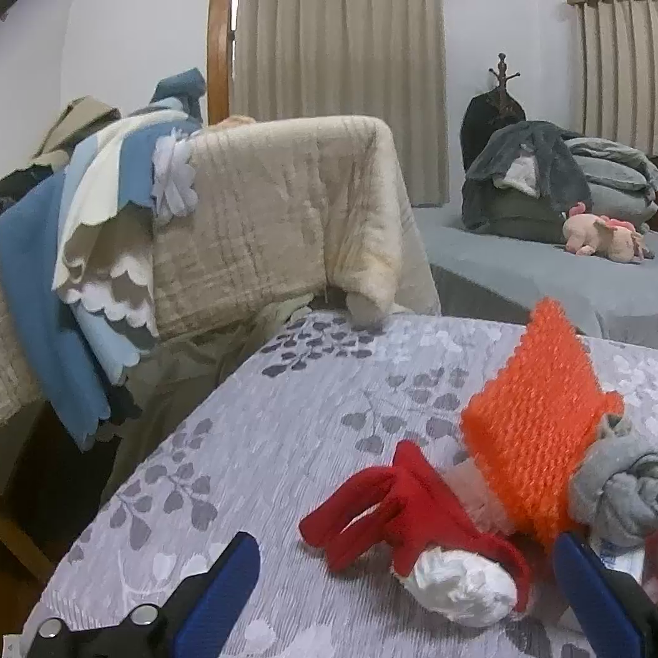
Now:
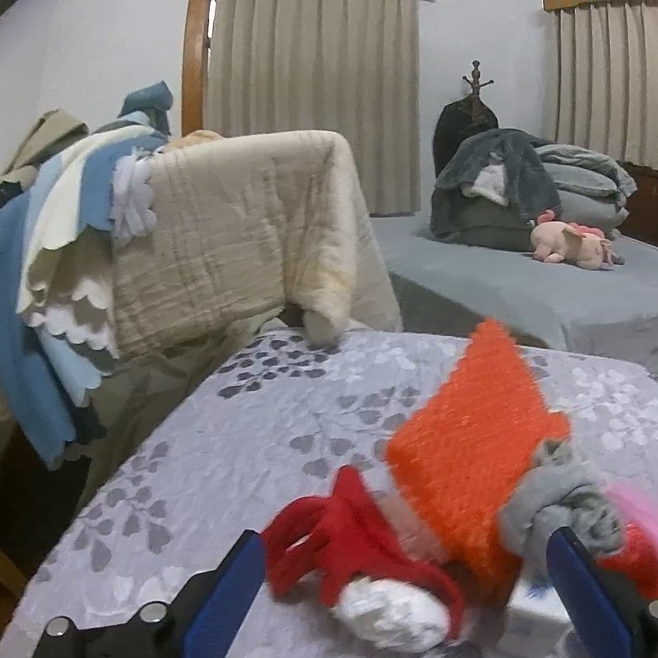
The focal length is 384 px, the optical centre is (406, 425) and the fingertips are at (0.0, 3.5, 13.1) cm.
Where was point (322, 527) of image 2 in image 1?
[395, 495]
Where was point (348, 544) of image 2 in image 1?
[420, 513]
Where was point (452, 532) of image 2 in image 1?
[522, 502]
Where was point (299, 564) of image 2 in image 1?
[364, 536]
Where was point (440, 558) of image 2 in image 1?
[505, 530]
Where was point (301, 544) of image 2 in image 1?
[368, 514]
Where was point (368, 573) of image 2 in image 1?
[439, 543]
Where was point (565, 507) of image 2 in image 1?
[632, 476]
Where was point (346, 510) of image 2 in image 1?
[414, 480]
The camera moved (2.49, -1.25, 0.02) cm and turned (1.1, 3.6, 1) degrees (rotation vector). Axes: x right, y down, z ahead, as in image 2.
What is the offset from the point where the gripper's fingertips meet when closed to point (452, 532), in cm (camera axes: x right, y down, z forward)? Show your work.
Match in image 1: (522, 502)
Lens distortion: too large to triangulate
Estimated depth ≈ 19.3 cm
Right of the camera ≈ 2.4 cm
Down from the camera ≈ 5.6 cm
Offset = (right, down, depth) − fingertips = (2.4, 5.6, 19.3) − (0.0, 3.5, 13.1) = (2.4, 2.1, 6.2) cm
Between the fingers? no
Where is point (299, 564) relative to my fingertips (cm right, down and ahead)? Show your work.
Match in image 1: (364, 536)
Lens distortion: too large to triangulate
Estimated depth ≈ 18.7 cm
Right of the camera ≈ -5.6 cm
Down from the camera ≈ 7.3 cm
Offset = (right, down, depth) − fingertips = (-5.6, 7.3, 18.7) − (0.0, 3.5, 13.1) = (-5.6, 3.8, 5.6) cm
Between the fingers? no
